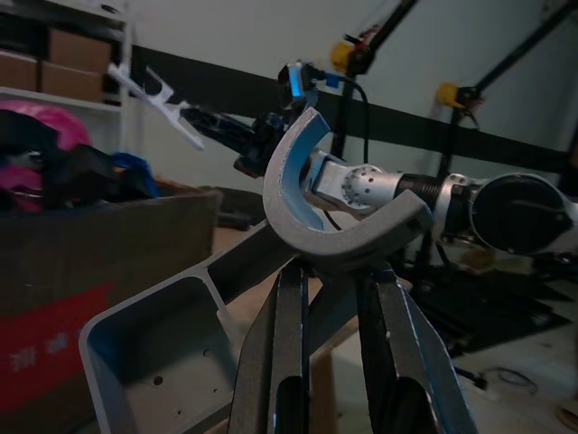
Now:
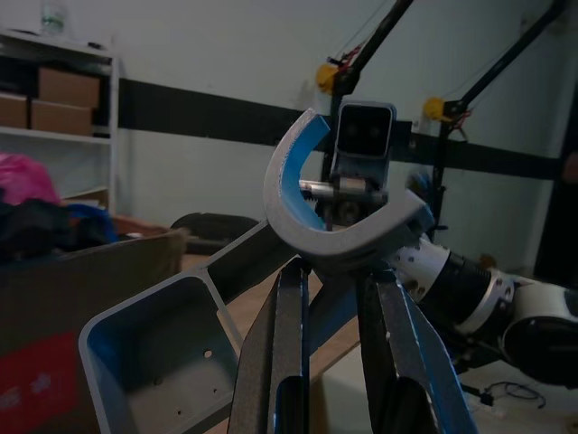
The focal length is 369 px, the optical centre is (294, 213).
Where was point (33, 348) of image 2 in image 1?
[82, 295]
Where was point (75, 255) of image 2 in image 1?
[123, 206]
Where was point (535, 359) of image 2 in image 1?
moved
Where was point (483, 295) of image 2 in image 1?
moved
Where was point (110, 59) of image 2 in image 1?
[123, 24]
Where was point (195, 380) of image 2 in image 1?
moved
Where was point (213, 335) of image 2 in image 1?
on the gripper
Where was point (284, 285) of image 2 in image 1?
on the gripper
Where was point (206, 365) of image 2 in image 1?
moved
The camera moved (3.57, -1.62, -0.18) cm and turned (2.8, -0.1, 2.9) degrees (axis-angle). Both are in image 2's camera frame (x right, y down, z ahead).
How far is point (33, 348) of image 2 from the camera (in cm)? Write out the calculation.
Match in image 1: (82, 295)
Lens distortion: small
With the camera's turn undone = (82, 295) rotated by (-2.8, 0.1, -2.9) degrees = (85, 325)
Disparity in x = 85 - 33 = 52 px
Pixels from centre = 85 - 294 = -209 px
Depth = (focal length * move right - pixels from centre * move ahead) / disparity = (369 * 3.57 - (-209) * (-0.18)) / 52 = (1317.33 - 37.62) / 52 = 1279.71 / 52 = 24.6 cm
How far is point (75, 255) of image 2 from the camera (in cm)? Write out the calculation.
Match in image 1: (123, 206)
Lens distortion: small
With the camera's turn undone = (123, 206) rotated by (-2.8, 0.1, -2.9) degrees = (124, 233)
Disparity in x = 124 - 75 = 49 px
Pixels from centre = 124 - 294 = -170 px
Depth = (focal length * move right - pixels from centre * move ahead) / disparity = (369 * 3.57 - (-170) * (-0.18)) / 49 = (1317.33 - 30.6) / 49 = 1286.73 / 49 = 26.3 cm
